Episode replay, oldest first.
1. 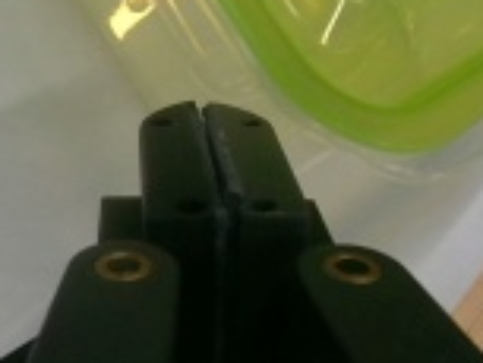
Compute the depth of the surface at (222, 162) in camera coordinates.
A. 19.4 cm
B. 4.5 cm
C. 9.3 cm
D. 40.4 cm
C. 9.3 cm
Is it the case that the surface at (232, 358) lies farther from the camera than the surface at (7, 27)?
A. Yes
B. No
B. No
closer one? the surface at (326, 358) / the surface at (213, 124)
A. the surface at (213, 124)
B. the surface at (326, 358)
B. the surface at (326, 358)
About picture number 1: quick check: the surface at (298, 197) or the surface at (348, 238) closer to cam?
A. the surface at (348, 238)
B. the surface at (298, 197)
B. the surface at (298, 197)
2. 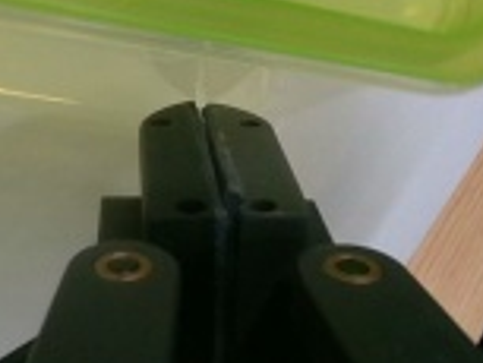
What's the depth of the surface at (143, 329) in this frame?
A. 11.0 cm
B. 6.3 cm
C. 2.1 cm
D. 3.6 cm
B. 6.3 cm
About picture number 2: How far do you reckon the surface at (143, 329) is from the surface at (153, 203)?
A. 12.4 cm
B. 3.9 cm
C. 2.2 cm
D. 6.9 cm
C. 2.2 cm
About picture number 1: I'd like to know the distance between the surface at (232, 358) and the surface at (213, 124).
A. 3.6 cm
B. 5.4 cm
A. 3.6 cm
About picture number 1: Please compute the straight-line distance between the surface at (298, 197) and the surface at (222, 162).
1.2 cm.
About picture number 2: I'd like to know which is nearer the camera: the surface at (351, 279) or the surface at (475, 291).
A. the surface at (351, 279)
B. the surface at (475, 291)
A. the surface at (351, 279)
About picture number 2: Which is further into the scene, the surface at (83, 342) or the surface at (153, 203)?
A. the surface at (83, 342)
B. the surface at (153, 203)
B. the surface at (153, 203)
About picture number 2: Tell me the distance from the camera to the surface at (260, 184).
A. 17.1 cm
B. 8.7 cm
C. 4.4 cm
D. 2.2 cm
B. 8.7 cm
